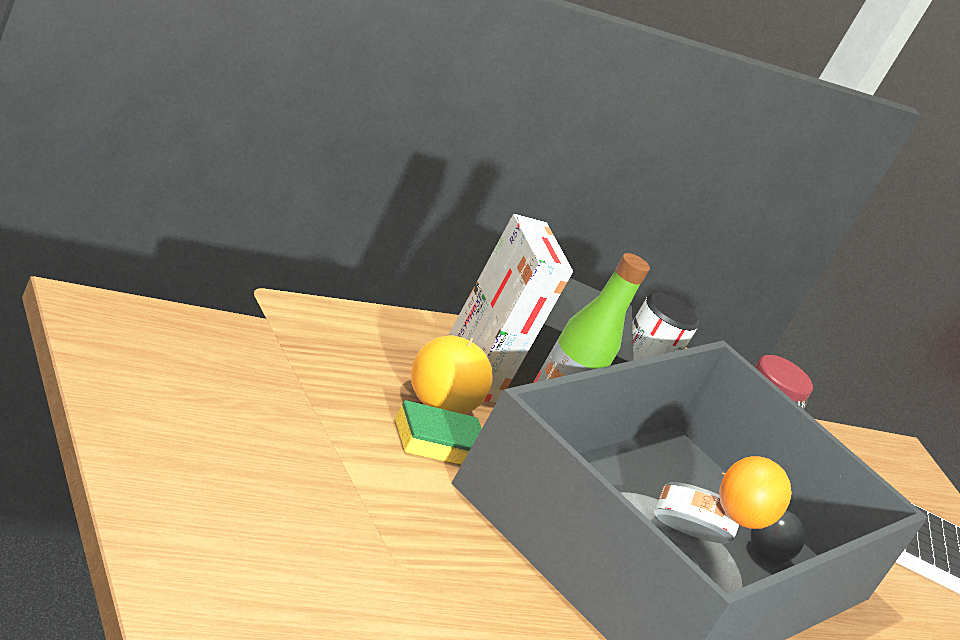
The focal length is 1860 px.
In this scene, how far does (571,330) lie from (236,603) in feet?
1.684

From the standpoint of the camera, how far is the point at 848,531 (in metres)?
1.998

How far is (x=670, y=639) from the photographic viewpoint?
1682 mm

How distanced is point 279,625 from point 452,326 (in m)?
0.617

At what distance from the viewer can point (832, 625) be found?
1927 mm

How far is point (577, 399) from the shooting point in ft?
6.175

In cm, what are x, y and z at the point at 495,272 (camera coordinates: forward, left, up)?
(196.9, -1.6, 5.0)

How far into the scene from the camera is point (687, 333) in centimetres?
207.1

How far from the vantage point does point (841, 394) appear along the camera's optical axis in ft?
12.875

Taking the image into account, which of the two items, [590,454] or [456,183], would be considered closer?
[590,454]

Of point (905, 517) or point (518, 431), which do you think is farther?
point (905, 517)

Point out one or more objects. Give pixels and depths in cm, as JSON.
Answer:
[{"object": "can", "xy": [695, 512], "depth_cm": 184.1}, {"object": "sponge", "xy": [436, 432], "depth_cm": 184.1}]

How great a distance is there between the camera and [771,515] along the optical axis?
1803 mm

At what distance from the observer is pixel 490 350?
194.4 centimetres

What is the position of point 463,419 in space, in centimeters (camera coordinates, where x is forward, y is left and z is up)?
(188.4, 1.7, -10.1)

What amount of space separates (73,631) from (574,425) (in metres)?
0.781

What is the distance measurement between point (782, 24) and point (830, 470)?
168.08 inches

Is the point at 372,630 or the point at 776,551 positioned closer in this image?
the point at 372,630
